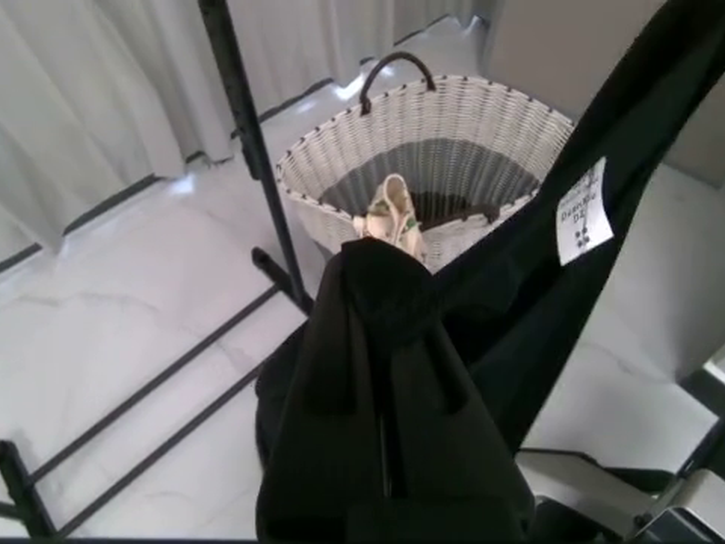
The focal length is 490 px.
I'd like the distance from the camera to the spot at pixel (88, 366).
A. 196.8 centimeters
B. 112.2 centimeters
B.
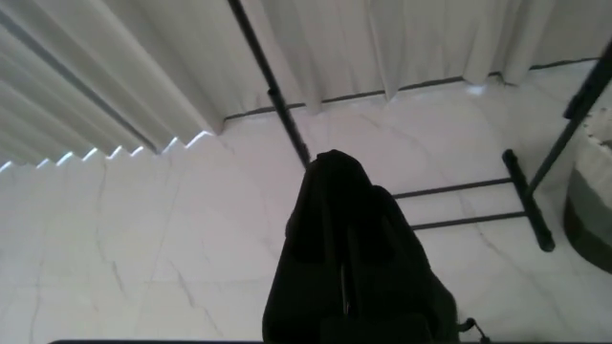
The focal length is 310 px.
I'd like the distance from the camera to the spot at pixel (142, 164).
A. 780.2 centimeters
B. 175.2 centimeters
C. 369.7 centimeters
B.
